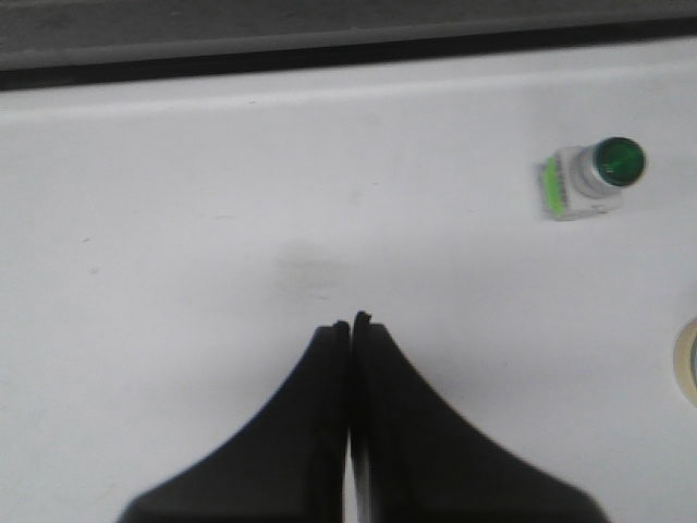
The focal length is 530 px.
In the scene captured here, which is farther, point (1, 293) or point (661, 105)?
point (661, 105)

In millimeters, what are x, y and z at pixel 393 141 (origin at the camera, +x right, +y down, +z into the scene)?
(29, -63, 347)

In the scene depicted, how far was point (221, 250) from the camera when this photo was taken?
330 millimetres

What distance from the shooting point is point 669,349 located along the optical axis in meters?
0.331

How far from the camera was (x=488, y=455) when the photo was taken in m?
0.068

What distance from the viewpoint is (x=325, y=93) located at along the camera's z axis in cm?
34.9

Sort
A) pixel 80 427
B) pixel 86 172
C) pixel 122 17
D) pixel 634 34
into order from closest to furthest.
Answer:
pixel 122 17, pixel 80 427, pixel 86 172, pixel 634 34

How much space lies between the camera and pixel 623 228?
1.122ft

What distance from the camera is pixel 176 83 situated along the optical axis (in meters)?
0.344

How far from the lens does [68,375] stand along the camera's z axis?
12.37 inches

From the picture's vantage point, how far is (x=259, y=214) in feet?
1.099

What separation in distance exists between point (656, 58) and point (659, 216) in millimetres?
107

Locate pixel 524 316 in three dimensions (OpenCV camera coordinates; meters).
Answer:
(0.109, 0.049, 0.335)

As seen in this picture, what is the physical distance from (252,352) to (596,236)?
22.8cm

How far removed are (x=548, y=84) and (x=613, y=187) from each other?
11.4cm

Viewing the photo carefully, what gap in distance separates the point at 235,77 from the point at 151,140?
66 mm

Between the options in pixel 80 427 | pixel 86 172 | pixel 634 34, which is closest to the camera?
pixel 80 427

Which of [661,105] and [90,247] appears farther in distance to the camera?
[661,105]

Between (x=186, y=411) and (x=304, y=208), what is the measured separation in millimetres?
139

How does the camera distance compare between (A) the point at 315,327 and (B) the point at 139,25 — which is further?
(A) the point at 315,327

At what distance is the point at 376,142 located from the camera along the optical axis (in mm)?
347

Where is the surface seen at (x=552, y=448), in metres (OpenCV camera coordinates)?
(0.121, 0.126, 0.321)
